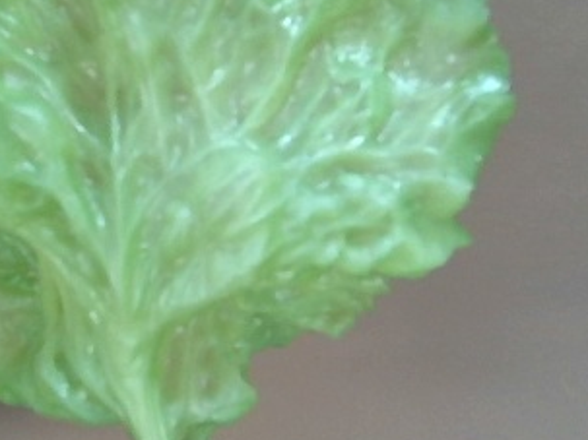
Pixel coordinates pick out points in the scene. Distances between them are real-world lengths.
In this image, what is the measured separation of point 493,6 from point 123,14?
116 millimetres

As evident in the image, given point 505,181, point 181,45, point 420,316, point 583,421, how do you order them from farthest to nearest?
point 583,421, point 420,316, point 505,181, point 181,45

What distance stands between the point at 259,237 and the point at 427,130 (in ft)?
0.124

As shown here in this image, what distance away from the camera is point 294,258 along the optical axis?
0.135m

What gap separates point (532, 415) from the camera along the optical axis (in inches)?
10.62

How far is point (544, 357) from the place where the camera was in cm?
25.8

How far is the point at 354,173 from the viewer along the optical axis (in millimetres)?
138

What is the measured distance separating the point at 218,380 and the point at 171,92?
57 mm

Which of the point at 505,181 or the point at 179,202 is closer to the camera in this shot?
the point at 179,202

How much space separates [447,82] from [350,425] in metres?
0.159

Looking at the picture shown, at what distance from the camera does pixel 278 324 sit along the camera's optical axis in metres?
0.148

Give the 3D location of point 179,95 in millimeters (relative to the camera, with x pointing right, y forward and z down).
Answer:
(-19, 126, -21)

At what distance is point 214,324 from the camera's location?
0.458 feet

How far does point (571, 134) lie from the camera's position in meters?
0.221

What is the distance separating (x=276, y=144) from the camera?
0.132 m

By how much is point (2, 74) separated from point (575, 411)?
0.748 ft

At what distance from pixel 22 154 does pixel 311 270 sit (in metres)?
0.055

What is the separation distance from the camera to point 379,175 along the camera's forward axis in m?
0.141

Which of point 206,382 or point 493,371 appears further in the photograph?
point 493,371

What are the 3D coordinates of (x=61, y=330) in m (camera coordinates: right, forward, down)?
(-0.042, 0.132, 0.020)

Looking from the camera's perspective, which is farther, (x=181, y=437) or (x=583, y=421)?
(x=583, y=421)

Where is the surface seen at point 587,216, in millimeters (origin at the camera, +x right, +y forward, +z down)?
(88, 234, -1)

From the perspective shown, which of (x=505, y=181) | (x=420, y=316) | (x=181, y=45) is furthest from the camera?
(x=420, y=316)
